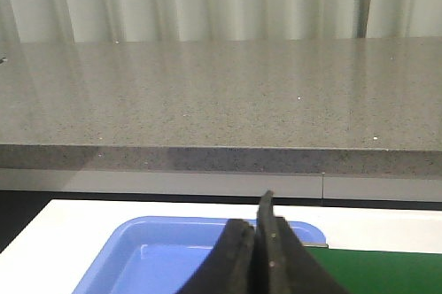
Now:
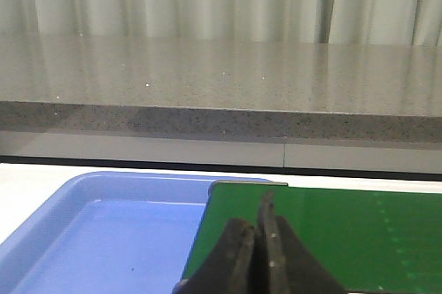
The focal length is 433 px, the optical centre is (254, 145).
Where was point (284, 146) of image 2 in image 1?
[323, 180]
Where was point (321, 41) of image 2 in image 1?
[359, 34]
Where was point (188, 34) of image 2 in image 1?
[221, 35]
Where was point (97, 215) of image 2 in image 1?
[145, 265]
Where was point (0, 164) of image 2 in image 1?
[52, 201]
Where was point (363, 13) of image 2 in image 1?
[403, 5]
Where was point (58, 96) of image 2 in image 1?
[100, 137]
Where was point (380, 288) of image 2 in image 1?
out of view
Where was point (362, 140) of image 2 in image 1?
[403, 174]
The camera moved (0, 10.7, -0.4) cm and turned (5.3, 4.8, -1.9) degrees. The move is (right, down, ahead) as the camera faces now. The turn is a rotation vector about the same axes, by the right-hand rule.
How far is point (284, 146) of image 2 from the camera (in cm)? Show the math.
Match in image 1: (323, 180)
Lens distortion: small
Corrected for the turn = (323, 180) rotated by (-5.3, -4.8, 1.9) degrees = (285, 222)
Parallax in y = 222 − 146 = 76 px
Pixels from centre = 222 − 145 = 77 px
Depth = (focal length × move down − pixels from centre × move ahead) ÷ parallax = (433 × 10.7 − 77 × (-0.4)) ÷ 76 = (4633.1 − (-30.8)) ÷ 76 = 4663.9 ÷ 76 = 61.4 cm
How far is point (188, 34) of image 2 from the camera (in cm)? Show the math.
Match in image 1: (221, 35)
Lens distortion: small
Corrected for the turn = (221, 35) rotated by (-5.3, -4.8, 1.9) degrees = (188, 74)
Parallax in y = 74 − 34 = 40 px
Pixels from centre = 74 − 145 = -71 px
Depth = (focal length × move down − pixels from centre × move ahead) ÷ parallax = (433 × 10.7 − (-71) × (-0.4)) ÷ 40 = (4633.1 − 28.4) ÷ 40 = 4604.7 ÷ 40 = 115.1 cm
